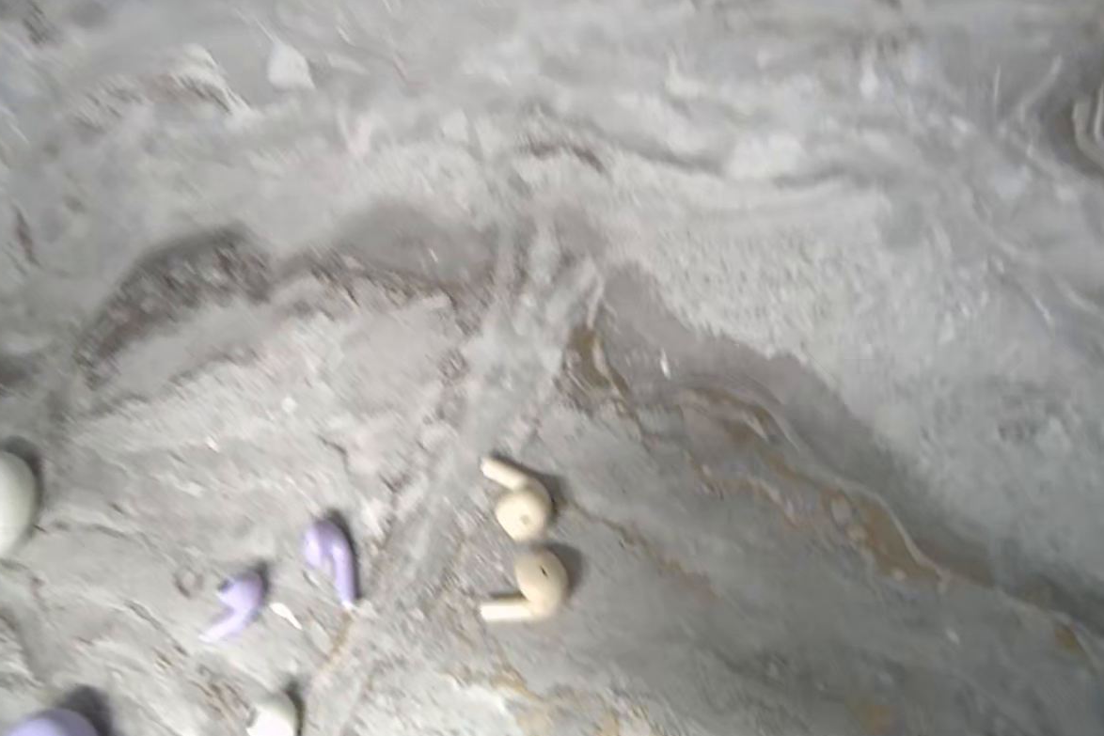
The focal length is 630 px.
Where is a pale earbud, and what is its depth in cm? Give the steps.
Position in the image: (542, 576)
Opposite edges: (509, 620), (558, 558)
Span in pixels = √((558 − 509)² + (620 − 558)²) = 79 px
True span ≈ 2.5 cm
Distance = focal length × true span ÷ span in pixels = 630 × 2.5 ÷ 79 = 19.9 cm
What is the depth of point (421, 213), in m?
0.259
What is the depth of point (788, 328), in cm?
19.4
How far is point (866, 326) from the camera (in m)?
0.186
